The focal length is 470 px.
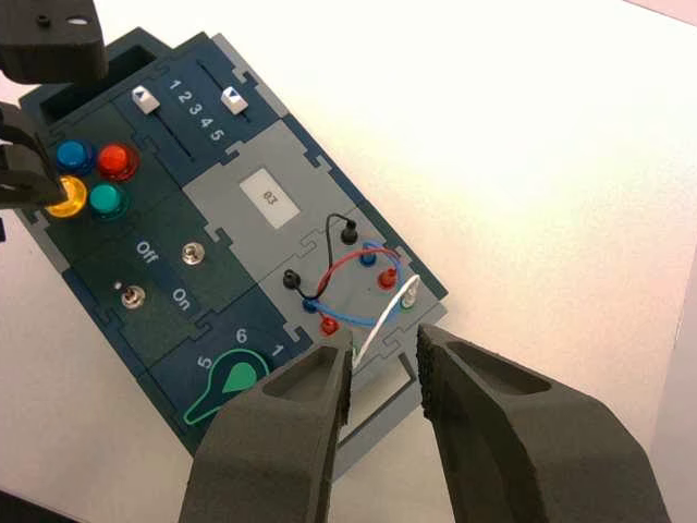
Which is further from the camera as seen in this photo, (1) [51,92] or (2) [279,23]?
(2) [279,23]

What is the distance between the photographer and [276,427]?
7.6cm

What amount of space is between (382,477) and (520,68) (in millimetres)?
451

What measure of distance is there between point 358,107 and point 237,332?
277 mm

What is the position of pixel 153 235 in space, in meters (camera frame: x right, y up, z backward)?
(-0.152, 0.020, -0.363)

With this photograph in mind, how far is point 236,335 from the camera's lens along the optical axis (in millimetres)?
349

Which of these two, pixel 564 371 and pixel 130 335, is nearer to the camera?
pixel 130 335

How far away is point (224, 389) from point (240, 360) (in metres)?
0.02

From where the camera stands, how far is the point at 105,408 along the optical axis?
0.42 meters

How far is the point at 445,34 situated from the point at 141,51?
0.32 m

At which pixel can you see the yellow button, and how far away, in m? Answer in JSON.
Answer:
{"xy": [77, 199], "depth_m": 0.364}

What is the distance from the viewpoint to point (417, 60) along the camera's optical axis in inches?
20.01

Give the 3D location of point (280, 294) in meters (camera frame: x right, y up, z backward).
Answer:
(-0.052, -0.025, -0.357)

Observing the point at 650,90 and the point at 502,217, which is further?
the point at 650,90

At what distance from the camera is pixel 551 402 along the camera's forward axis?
0.08 meters

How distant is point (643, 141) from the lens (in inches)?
19.51

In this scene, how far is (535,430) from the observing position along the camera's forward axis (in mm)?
74

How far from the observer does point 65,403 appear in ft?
1.36
